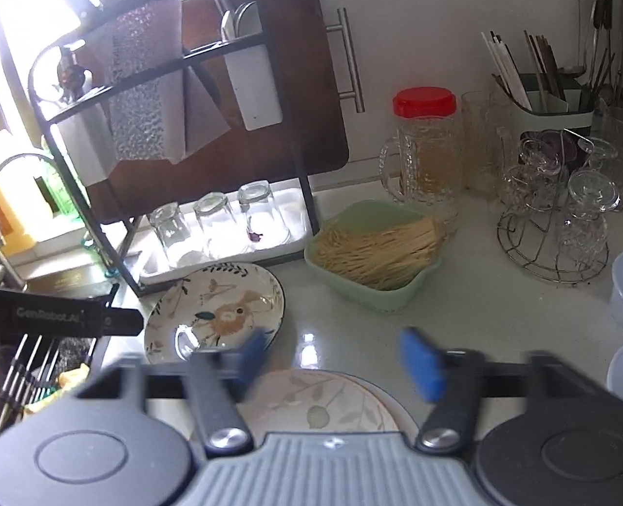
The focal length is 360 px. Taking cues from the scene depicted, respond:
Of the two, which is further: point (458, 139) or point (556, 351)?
point (458, 139)

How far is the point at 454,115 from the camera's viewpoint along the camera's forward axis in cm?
44.9

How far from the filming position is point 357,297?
1.257 ft

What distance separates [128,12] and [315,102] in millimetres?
271

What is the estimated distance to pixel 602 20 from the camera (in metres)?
0.348

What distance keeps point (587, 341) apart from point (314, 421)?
0.302 meters

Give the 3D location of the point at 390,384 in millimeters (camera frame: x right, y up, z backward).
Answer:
(76, -129, -329)

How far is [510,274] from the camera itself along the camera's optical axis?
1.298 feet

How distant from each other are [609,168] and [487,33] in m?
0.287

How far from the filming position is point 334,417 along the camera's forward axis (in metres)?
0.295

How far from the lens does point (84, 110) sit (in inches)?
12.99

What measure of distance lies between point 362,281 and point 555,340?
0.226m

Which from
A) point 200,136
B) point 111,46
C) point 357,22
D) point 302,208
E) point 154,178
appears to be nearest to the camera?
point 111,46

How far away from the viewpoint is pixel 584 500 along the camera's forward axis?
3.1 centimetres

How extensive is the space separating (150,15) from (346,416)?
43.1cm

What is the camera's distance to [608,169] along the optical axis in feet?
1.325

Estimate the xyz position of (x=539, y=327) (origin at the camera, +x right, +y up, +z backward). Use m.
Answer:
(0.249, -0.083, -0.330)

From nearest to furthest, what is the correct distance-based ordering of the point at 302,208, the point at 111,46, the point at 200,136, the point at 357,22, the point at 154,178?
the point at 111,46
the point at 200,136
the point at 357,22
the point at 154,178
the point at 302,208

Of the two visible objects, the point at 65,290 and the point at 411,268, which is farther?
the point at 65,290

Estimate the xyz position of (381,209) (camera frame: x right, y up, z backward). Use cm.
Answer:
(8.9, 5.6, -45.0)

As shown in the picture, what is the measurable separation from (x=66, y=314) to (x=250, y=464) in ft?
0.544

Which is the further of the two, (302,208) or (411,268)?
(302,208)

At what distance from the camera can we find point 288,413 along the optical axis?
12.17 inches
